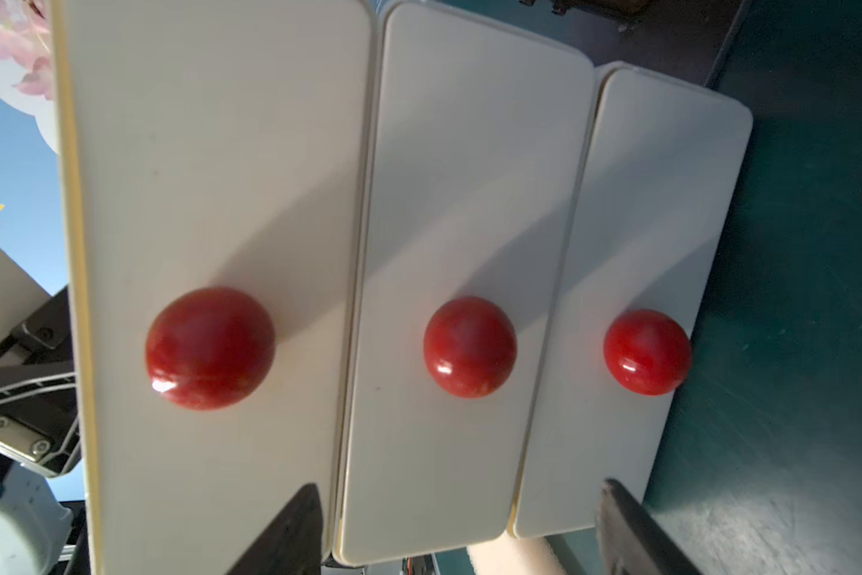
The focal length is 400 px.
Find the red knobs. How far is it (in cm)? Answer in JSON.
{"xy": [469, 353], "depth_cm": 12.5}
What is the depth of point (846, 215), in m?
0.13
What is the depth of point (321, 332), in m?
0.13
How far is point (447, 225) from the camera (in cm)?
13.0
